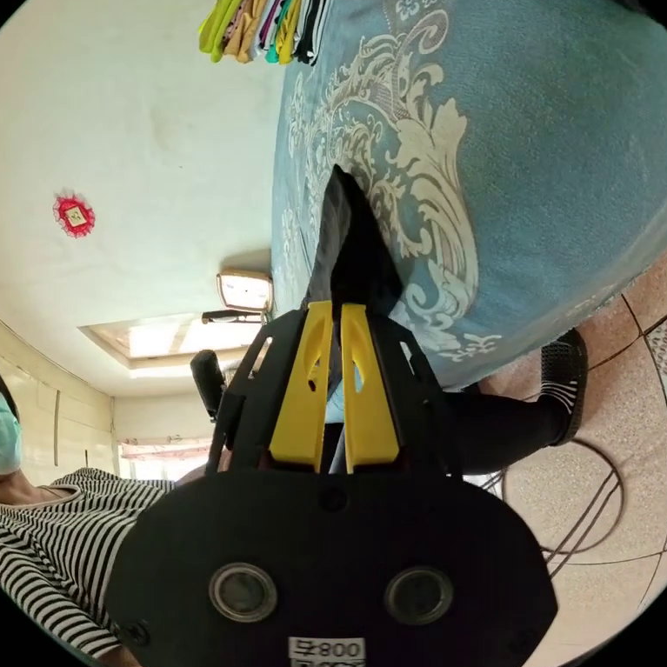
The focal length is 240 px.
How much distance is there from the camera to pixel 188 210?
1.153m

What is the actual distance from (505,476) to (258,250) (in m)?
1.848

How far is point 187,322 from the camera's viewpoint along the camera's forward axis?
7.404 feet

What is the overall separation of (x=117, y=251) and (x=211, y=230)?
0.726 m

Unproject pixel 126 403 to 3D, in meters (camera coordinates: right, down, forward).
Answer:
(-3.848, 1.388, 3.504)

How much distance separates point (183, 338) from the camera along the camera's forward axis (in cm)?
255.9

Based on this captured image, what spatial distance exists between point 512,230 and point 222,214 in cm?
151.6

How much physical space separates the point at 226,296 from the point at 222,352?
149.7cm

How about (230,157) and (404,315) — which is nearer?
(404,315)

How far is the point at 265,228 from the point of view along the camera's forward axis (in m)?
1.429

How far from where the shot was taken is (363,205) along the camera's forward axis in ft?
0.791

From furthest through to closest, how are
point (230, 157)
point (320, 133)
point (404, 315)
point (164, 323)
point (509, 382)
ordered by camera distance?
point (164, 323) > point (230, 157) > point (509, 382) > point (320, 133) > point (404, 315)

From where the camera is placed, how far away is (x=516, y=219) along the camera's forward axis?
3.87 inches

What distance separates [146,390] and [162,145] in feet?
13.753

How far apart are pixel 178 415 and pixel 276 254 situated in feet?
12.801

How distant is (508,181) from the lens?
90 mm

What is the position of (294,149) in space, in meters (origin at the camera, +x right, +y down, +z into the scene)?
(-0.122, -0.557, 0.605)

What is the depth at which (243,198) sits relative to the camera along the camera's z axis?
1192 millimetres

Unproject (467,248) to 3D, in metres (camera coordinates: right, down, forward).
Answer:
(0.083, -0.051, 0.131)

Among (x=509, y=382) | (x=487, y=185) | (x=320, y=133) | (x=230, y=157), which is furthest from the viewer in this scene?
(x=230, y=157)

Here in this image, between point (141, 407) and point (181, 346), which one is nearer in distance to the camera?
point (181, 346)

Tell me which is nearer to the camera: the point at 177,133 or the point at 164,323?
the point at 177,133

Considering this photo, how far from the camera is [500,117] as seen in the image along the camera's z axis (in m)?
0.074
